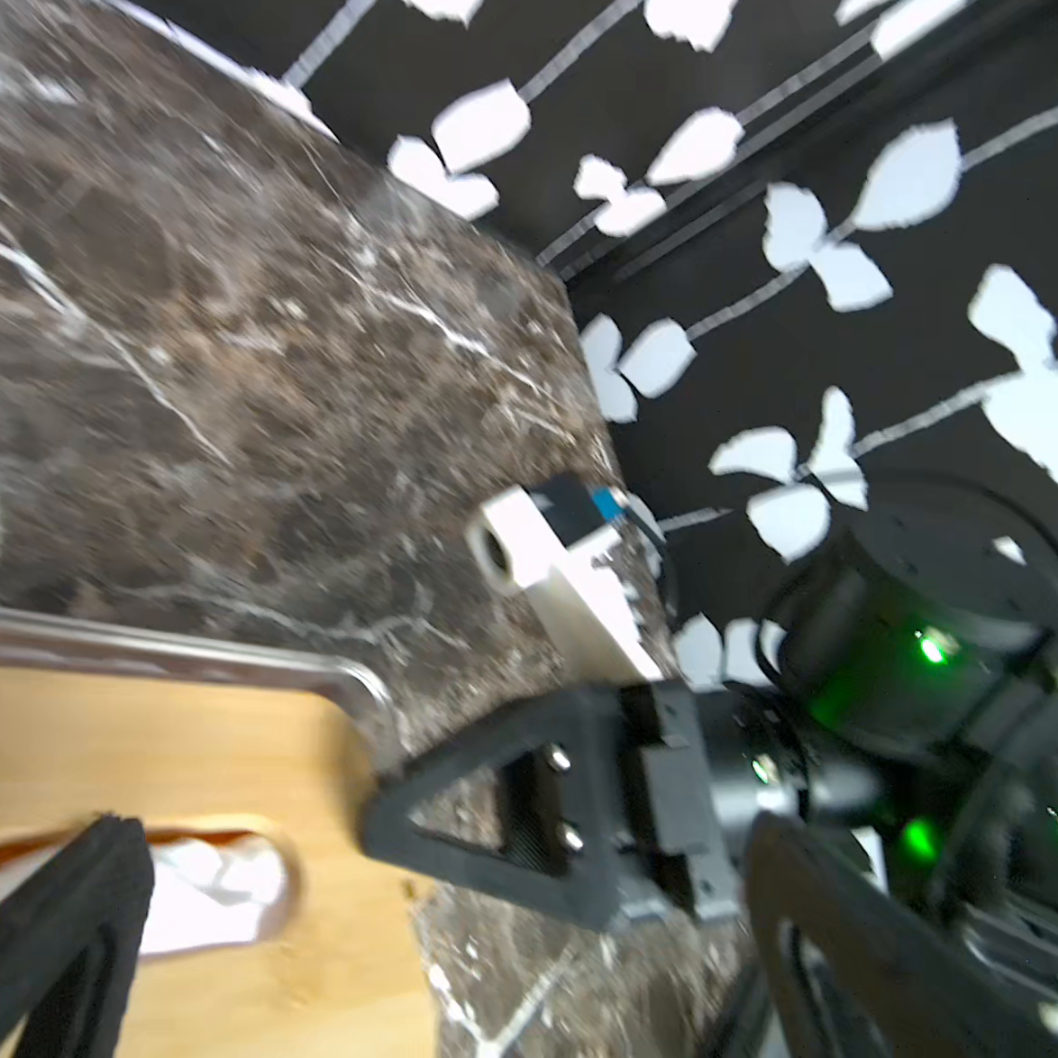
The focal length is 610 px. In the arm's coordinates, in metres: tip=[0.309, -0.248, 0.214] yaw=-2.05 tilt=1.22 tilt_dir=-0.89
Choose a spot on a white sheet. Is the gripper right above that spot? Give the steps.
White sheet: pixel (208, 883)
Where the gripper would land: (28, 883)
Offset right in the picture ≈ 0.012 m
Offset up in the picture ≈ -0.003 m
Picture right, in the arm's axes = (cos(yaw), sin(yaw)) = (cos(-2.05), sin(-2.05)) = (-0.461, -0.887)
Picture up, in the arm's axes = (-sin(yaw), cos(yaw)) = (0.887, -0.461)
Move = offset right · picture right + offset up · picture up = 0.012 · (-0.461, -0.887) + (-0.003) · (0.887, -0.461) = (-0.008, -0.009) m
New position = tip + move = (0.309, -0.248) + (-0.008, -0.009) = (0.301, -0.257) m
Length of the move = √((-0.008)² + (-0.009)²) = 0.012 m
Lined up (within 0.02 m)? 0.012 < 0.02, so yes
